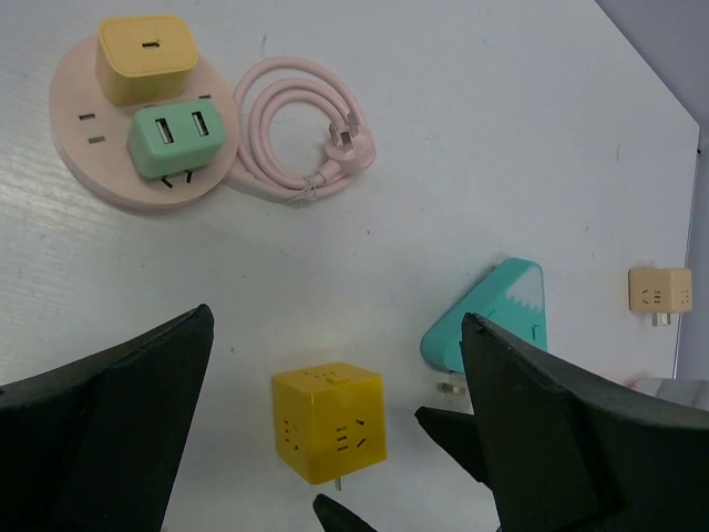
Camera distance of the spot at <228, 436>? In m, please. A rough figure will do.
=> 0.29 m
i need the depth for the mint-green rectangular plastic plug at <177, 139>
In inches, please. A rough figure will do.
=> 8 in
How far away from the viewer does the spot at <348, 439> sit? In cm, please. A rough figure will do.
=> 28 cm
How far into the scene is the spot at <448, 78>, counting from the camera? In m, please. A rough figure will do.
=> 0.41 m
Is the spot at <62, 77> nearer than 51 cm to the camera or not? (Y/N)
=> Y
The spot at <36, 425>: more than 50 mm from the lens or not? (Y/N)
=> Y
